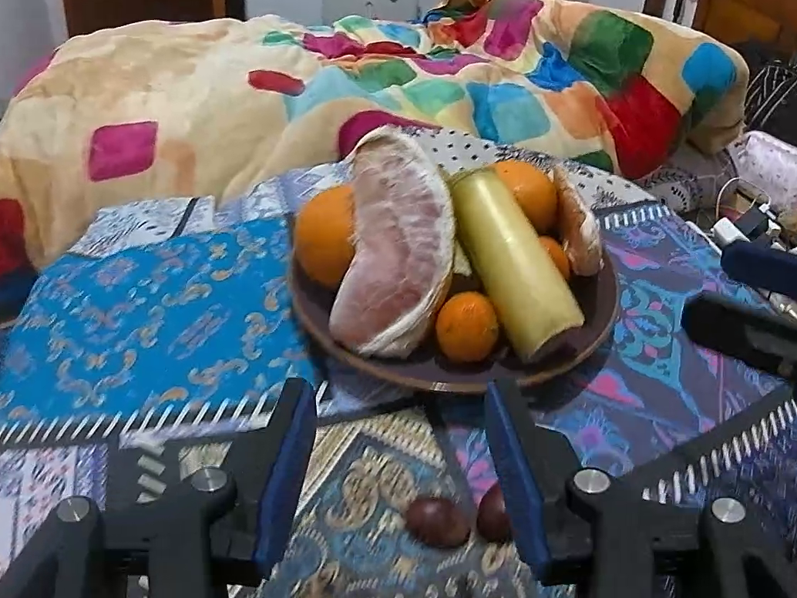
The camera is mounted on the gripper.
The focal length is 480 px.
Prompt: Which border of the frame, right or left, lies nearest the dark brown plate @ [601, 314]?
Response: right

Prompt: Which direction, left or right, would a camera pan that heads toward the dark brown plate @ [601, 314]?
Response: right

